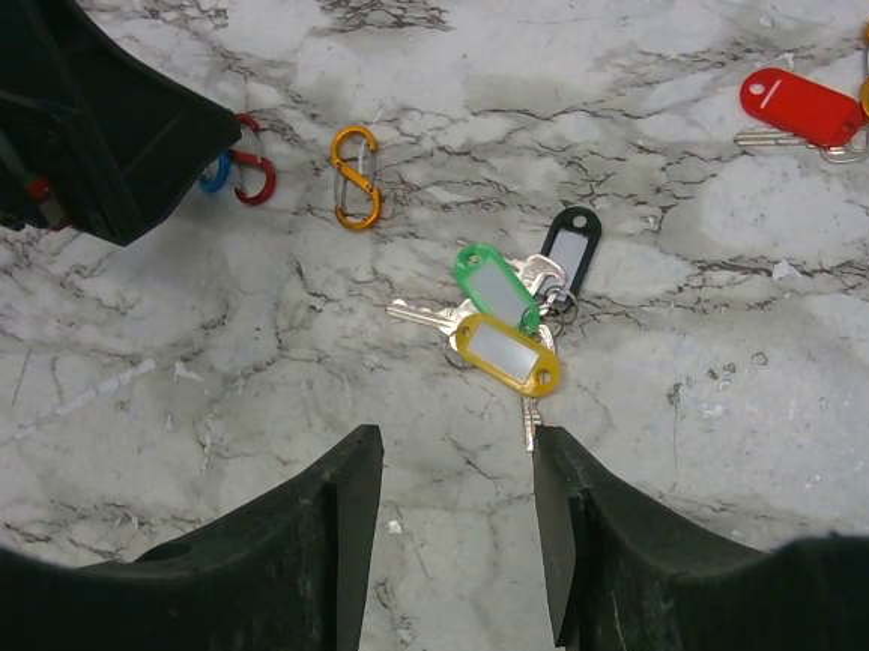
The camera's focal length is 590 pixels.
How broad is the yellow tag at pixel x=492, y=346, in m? 0.022 meters
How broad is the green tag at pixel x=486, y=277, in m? 0.022 meters
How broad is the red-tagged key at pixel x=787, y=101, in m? 0.021 meters
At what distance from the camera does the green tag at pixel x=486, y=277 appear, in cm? 25.7 centimeters
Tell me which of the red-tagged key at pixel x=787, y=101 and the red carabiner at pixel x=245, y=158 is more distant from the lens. The red carabiner
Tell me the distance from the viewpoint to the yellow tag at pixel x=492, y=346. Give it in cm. 25.2 centimeters
